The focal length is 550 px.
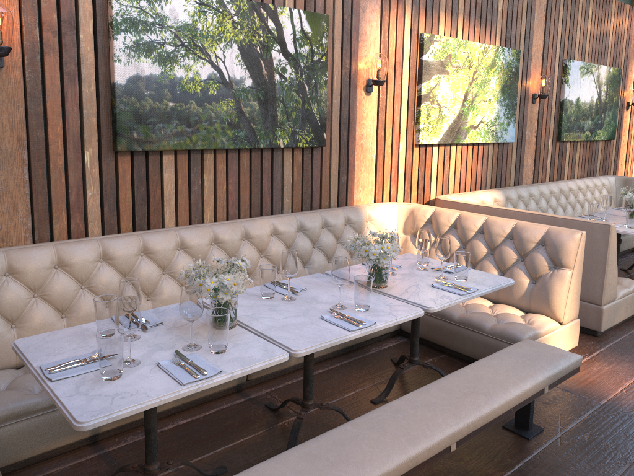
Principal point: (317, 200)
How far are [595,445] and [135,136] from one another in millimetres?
2990

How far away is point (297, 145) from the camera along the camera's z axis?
13.5ft

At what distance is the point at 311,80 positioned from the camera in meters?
4.11

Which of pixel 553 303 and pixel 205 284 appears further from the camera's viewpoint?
pixel 553 303

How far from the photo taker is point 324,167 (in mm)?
4386

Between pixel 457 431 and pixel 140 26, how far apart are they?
8.95 ft

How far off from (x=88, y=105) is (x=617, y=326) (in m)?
4.13

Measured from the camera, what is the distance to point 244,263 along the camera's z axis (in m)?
2.30

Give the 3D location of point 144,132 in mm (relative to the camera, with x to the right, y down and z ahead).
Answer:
(-1047, -417, 3326)

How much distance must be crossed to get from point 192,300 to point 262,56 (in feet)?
7.30

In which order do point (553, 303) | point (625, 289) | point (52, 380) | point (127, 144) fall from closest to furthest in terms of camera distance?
point (52, 380), point (127, 144), point (553, 303), point (625, 289)

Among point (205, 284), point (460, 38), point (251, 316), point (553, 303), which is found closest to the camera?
point (205, 284)

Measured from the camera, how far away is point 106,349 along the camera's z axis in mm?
1819

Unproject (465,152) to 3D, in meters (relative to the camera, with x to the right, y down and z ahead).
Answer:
(1.53, -0.49, 5.62)

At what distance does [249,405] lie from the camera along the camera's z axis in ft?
9.86

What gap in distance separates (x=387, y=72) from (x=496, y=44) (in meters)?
1.69

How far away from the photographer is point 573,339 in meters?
3.71

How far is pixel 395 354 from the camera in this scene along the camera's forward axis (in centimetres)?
369

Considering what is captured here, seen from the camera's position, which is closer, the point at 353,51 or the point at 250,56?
the point at 250,56

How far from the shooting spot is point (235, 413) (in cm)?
292

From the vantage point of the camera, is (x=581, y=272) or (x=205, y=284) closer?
(x=205, y=284)

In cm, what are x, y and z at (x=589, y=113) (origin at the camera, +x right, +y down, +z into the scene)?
(359, -116, 721)

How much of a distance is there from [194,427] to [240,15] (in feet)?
8.33
